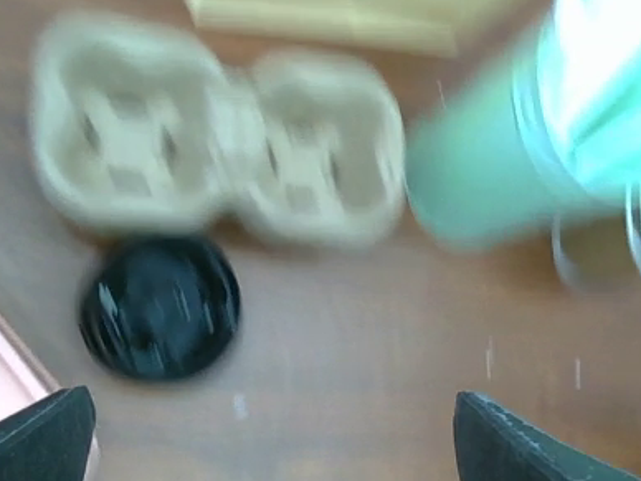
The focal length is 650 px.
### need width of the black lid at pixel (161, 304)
8.9 cm

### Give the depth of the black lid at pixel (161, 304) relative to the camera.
36.8 cm

